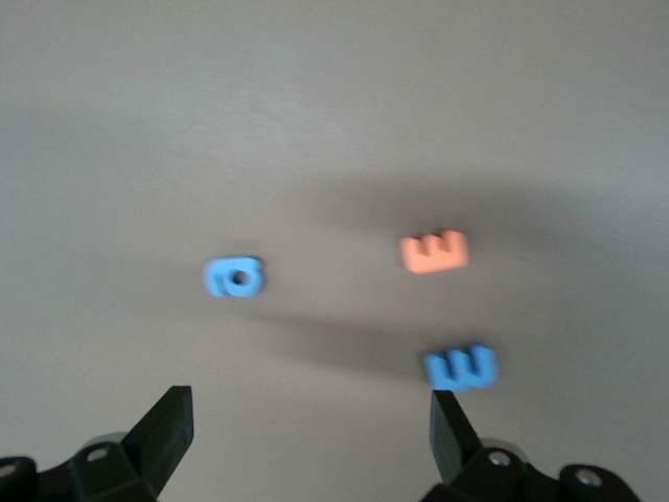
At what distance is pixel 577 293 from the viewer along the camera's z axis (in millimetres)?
232

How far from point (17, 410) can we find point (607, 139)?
42.4 centimetres

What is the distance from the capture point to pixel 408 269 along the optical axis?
24.0 cm

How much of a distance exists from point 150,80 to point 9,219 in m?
0.134

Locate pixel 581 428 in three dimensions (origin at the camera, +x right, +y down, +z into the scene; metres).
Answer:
(0.151, 0.107, 0.248)

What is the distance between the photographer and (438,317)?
24.4 cm

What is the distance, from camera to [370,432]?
0.265 meters

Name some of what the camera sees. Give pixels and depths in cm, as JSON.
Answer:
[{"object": "round blue letter", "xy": [235, 276], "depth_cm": 25.3}]

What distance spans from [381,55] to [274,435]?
24.6cm

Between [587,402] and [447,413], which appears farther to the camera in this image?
[587,402]

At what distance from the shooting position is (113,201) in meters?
0.253

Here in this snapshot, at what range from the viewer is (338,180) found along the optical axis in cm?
23.5

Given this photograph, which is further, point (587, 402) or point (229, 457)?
point (229, 457)

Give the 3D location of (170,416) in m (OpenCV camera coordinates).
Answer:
(-0.054, 0.052, 0.131)

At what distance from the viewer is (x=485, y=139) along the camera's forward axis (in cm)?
22.1

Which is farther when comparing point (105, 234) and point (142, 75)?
point (105, 234)

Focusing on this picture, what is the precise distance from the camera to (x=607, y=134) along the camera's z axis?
0.214m

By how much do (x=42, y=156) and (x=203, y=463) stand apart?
23.1 centimetres
